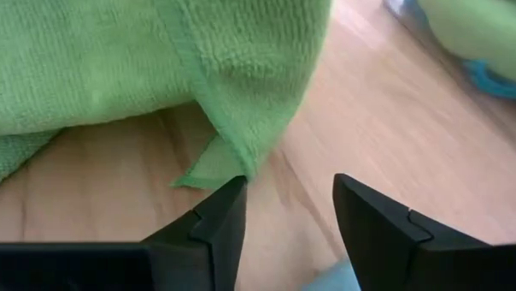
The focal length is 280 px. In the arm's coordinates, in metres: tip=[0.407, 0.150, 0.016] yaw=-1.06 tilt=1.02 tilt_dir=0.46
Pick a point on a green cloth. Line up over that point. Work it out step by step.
Green cloth: pixel (110, 51)
Where the gripper would land: (278, 215)
Error right in the picture ≈ -0.075 m
Error up in the picture ≈ 0.043 m
Picture right, in the arm's axes = (cos(yaw), sin(yaw)) = (cos(-1.06), sin(-1.06)) = (0.489, -0.872)
Picture up, in the arm's axes = (-sin(yaw), cos(yaw)) = (0.872, 0.489)
Move = error right · picture right + error up · picture up = -0.075 · (0.489, -0.872) + 0.043 · (0.872, 0.489) = (0.001, 0.086) m
Goal = tip + move = (0.407, 0.150) + (0.001, 0.086) = (0.408, 0.236) m
Distance to move = √(0.001² + 0.086²) = 0.086 m
Lined up before the move (within 0.02 m)? 0.086 ≥ 0.02, so no
